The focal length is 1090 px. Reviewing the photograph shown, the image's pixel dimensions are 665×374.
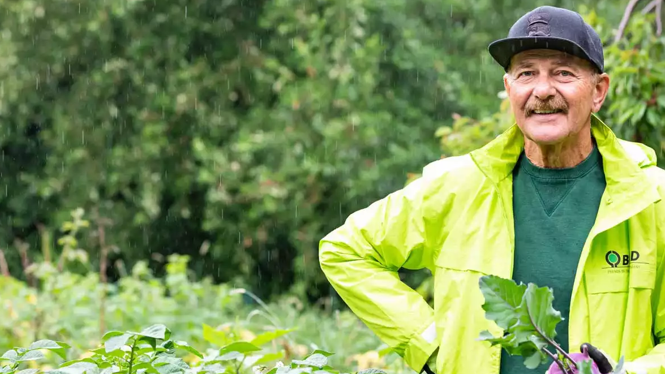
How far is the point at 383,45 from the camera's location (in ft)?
37.5

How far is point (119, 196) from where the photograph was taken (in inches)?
515

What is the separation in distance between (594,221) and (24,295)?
602 centimetres

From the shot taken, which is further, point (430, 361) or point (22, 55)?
point (22, 55)

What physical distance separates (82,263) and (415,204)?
9633mm

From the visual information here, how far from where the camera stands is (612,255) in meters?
2.36

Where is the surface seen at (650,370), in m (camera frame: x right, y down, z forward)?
(0.62, 0.36, 2.14)

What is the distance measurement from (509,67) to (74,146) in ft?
35.3

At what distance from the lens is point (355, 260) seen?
2.59 metres

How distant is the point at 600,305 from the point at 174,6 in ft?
34.2

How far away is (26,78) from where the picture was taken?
12531 millimetres

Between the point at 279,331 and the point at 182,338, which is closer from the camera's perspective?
the point at 279,331

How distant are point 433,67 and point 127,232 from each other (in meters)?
4.13

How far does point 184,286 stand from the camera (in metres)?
8.11

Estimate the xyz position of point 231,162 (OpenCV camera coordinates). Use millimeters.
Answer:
(-1098, -270, 11739)

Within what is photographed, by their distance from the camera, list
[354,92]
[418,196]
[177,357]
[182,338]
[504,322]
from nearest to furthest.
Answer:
[504,322] < [177,357] < [418,196] < [182,338] < [354,92]

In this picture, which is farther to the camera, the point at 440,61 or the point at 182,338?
the point at 440,61

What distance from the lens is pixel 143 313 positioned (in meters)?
7.32

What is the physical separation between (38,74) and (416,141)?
455 cm

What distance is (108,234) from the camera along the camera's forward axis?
12639 millimetres

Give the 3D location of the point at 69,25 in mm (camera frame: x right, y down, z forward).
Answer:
(-2968, -1823, 12219)

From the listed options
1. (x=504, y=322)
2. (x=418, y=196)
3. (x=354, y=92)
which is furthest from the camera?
(x=354, y=92)

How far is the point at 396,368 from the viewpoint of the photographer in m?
5.67
